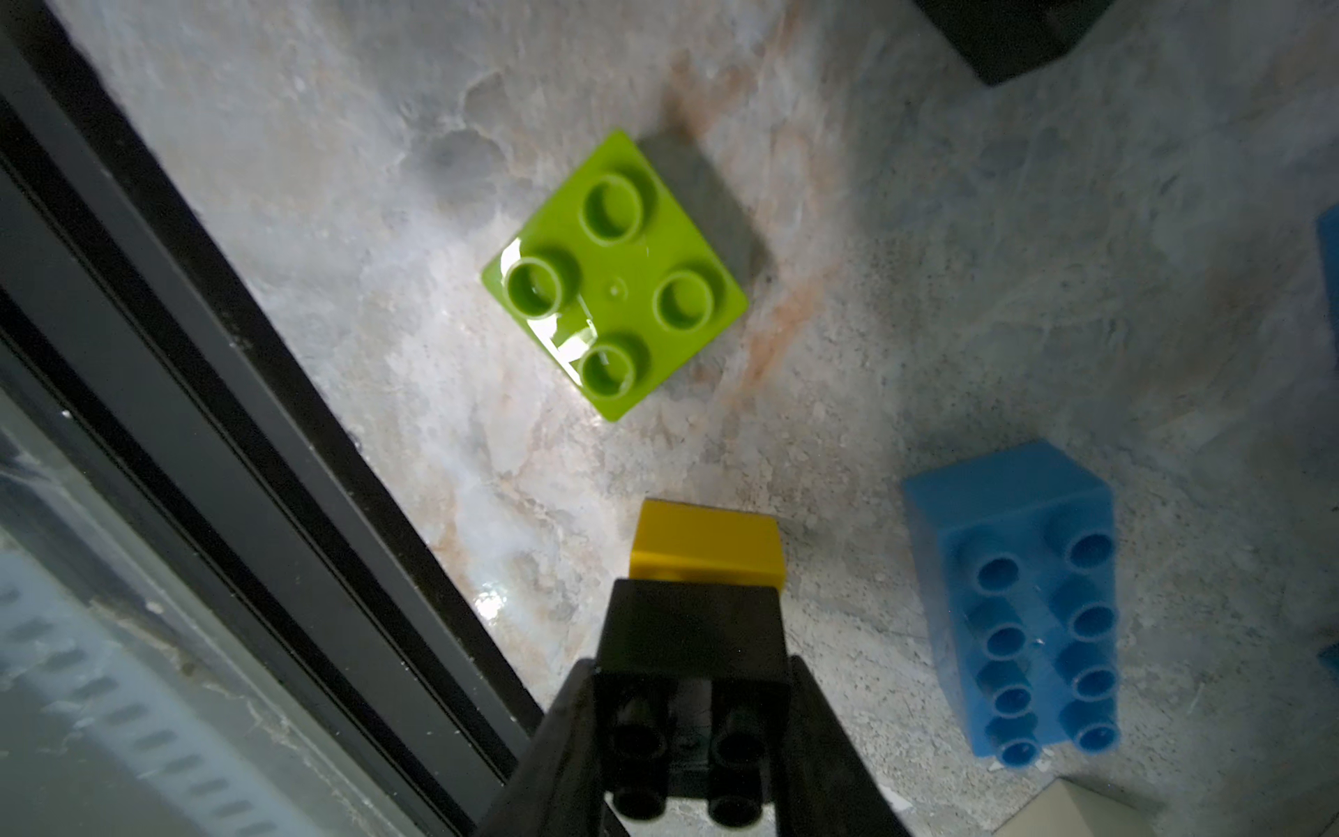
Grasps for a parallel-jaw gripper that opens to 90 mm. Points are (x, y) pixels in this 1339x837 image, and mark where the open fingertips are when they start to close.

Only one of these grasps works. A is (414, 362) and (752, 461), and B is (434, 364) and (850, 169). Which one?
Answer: B

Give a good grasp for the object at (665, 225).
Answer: [[525, 373], [745, 162]]

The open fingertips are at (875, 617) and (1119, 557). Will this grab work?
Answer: Yes

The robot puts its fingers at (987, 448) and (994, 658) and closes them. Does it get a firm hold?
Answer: No

